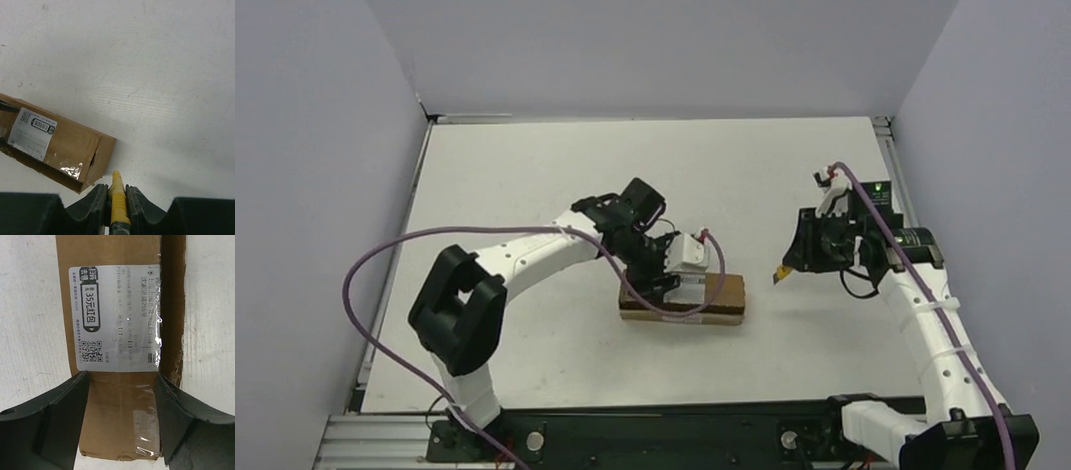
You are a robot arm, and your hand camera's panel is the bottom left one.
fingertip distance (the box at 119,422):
3.5 centimetres.
